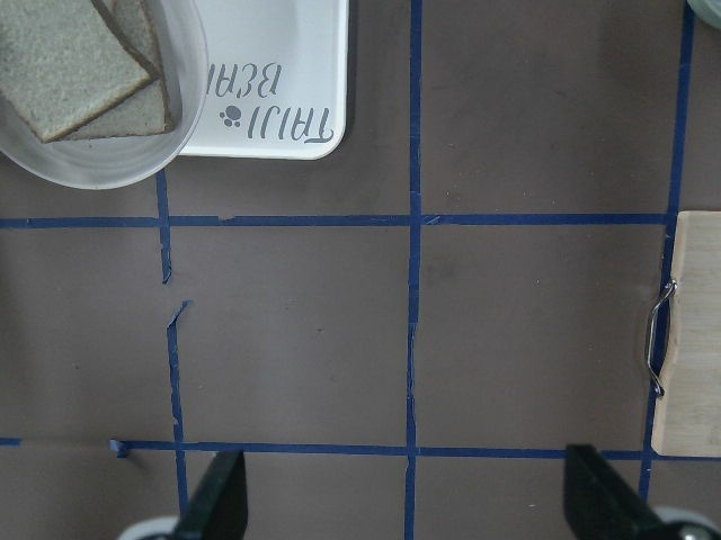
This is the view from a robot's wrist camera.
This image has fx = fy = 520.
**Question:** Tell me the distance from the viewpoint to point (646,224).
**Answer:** 0.486 meters.

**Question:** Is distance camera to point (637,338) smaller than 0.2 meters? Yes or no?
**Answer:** No.

